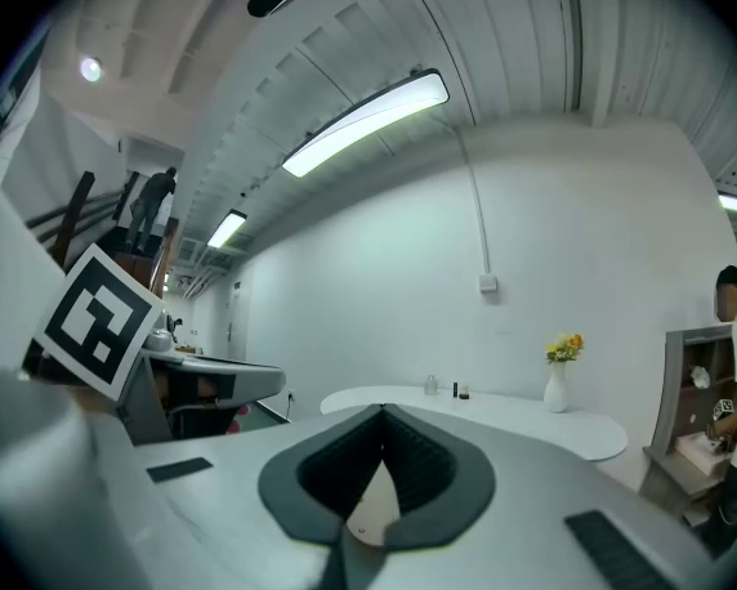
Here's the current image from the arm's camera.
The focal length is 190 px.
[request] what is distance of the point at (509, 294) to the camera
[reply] 0.86 m
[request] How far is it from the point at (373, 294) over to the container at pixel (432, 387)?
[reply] 0.74 m
